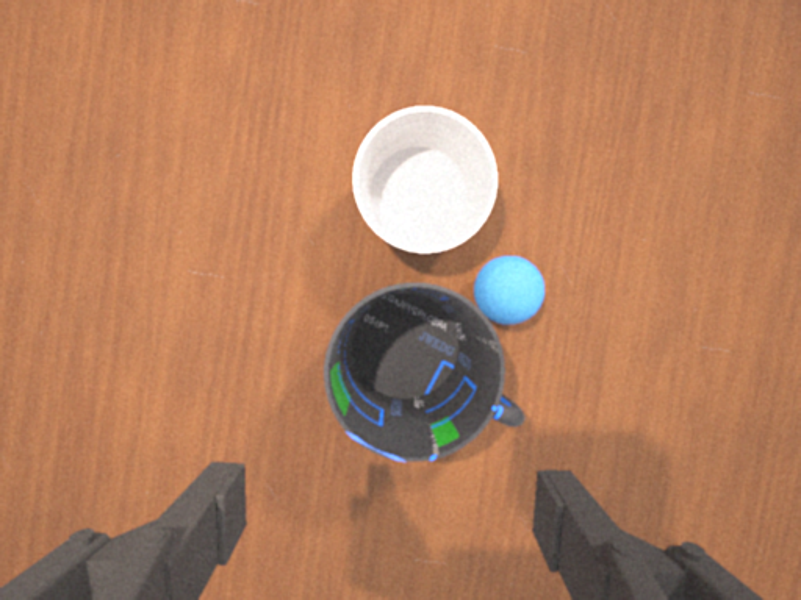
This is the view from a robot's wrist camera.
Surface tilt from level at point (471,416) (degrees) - 88 degrees
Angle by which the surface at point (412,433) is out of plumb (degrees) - 4 degrees
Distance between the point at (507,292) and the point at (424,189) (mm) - 88 mm
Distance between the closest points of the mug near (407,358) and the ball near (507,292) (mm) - 12 mm
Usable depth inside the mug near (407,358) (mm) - 81 mm
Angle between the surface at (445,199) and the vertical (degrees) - 90 degrees
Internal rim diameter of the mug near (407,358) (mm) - 84 mm
